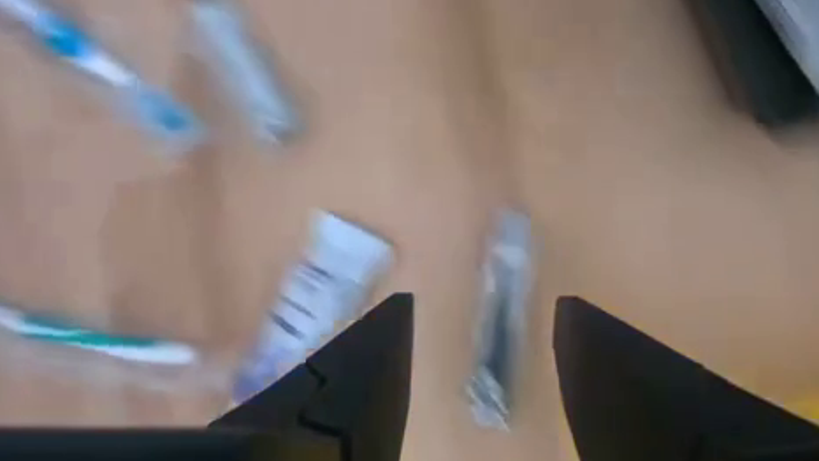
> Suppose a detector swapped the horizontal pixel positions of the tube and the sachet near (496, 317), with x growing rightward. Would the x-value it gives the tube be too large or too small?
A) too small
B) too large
B
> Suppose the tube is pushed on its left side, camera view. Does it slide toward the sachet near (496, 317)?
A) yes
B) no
A
